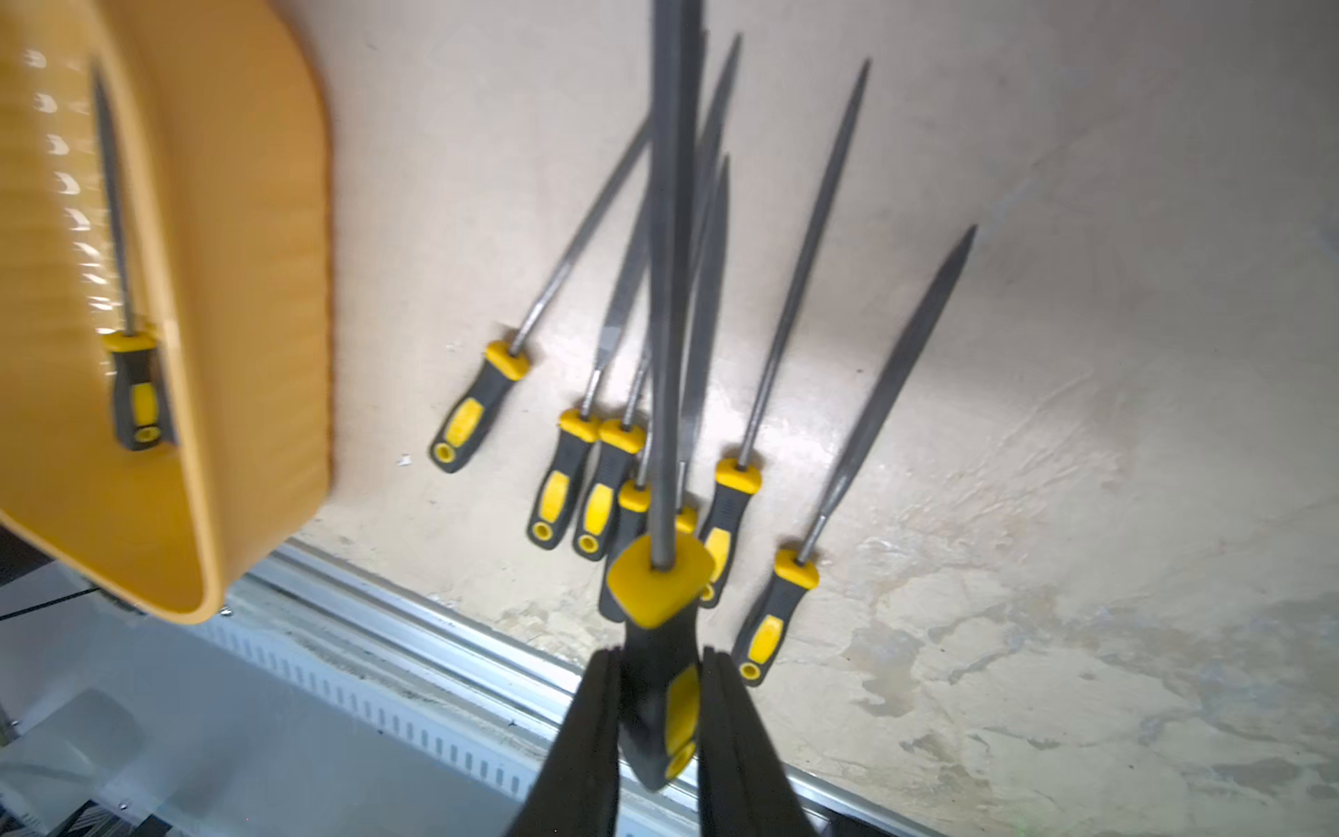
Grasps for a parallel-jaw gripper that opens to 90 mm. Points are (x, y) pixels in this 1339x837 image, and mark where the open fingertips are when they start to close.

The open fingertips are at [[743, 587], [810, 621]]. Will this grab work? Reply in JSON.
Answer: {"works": true}

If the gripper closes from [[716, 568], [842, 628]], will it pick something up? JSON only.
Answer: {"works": false, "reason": "blocked"}

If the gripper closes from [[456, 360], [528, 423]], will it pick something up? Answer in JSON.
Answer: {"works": true}

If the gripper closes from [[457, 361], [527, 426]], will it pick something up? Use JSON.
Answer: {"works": true}

